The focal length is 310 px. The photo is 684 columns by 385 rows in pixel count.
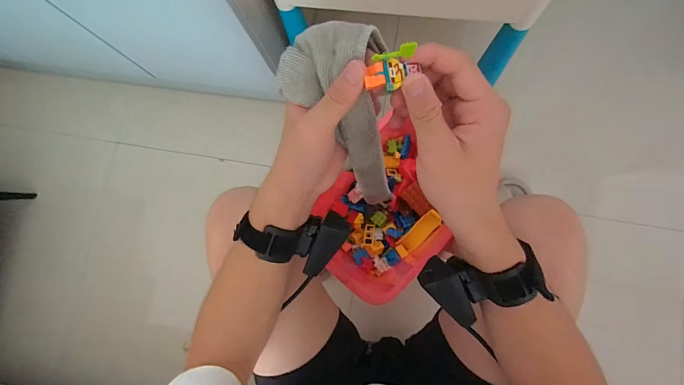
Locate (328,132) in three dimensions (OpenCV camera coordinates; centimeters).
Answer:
(-1.0, -4.4, 23.3)

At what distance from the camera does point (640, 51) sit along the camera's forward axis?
1034mm

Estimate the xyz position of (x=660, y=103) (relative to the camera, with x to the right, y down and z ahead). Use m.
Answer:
(0.965, -0.271, 0.953)

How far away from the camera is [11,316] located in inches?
36.05

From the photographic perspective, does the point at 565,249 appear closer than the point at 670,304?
Yes

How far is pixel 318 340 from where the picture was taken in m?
0.466

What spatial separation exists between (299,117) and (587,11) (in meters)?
1.501

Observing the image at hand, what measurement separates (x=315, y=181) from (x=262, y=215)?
0.194 ft

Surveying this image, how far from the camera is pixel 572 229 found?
0.323 m

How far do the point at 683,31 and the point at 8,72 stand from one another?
219.6 cm

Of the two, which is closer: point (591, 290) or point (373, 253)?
point (373, 253)

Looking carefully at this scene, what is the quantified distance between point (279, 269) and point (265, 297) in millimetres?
33

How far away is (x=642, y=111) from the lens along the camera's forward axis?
102.1cm

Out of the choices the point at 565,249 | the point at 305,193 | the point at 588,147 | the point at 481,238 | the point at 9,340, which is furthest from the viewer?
the point at 588,147

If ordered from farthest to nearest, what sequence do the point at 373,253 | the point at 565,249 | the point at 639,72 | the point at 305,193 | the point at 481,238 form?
the point at 639,72, the point at 373,253, the point at 565,249, the point at 305,193, the point at 481,238

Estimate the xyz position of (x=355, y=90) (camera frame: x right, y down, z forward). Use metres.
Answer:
(0.009, -0.072, 0.220)

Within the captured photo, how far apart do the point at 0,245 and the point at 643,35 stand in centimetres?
209.2

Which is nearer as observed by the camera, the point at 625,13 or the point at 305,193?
the point at 305,193

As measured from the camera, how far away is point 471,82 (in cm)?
21.2

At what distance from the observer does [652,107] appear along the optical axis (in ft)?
3.214

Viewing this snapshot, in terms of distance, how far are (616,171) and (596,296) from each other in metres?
0.442

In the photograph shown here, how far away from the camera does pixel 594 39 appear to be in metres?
1.192

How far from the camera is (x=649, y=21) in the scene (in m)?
1.008
